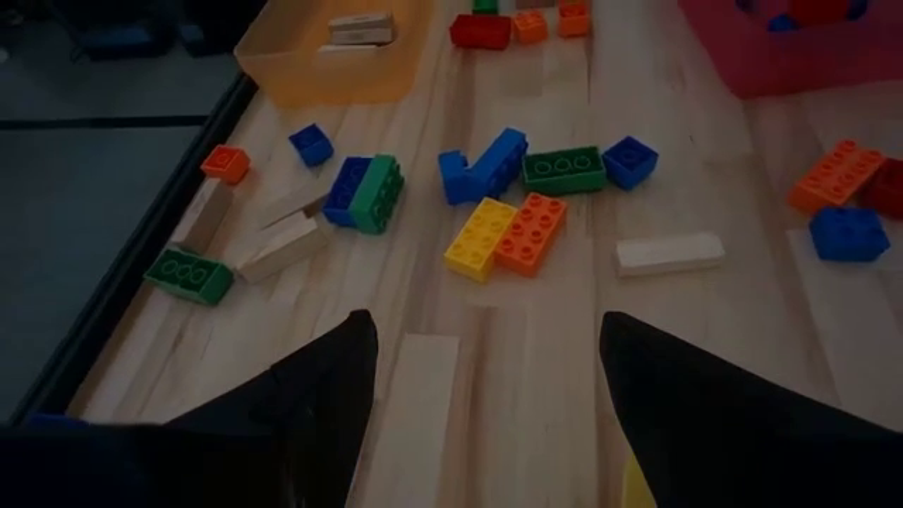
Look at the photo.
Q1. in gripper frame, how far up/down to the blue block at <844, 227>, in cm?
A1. down 3.0 cm

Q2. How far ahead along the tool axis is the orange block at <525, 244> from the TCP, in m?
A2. 0.223 m

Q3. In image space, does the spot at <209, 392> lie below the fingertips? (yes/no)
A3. yes

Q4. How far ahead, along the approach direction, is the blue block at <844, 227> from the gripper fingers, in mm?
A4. 200 mm

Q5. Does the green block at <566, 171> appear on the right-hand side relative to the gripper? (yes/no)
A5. yes

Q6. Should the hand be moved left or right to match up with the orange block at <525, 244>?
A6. right

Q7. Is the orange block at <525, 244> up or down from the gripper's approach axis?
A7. down

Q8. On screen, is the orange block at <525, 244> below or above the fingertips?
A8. above

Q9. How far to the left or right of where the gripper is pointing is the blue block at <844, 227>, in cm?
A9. right 25.5 cm

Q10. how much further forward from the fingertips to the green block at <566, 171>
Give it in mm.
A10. 279 mm

